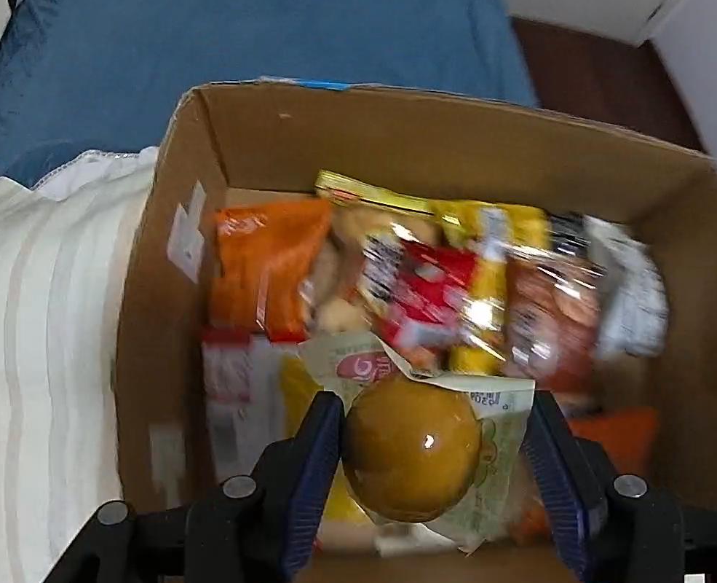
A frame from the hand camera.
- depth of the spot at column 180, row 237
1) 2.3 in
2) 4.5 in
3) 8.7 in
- 3)
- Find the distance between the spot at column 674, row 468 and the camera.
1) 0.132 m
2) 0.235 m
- 2)
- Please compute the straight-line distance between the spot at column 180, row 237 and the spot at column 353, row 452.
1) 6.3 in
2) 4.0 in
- 1)
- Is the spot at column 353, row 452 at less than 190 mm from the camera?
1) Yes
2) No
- 1)
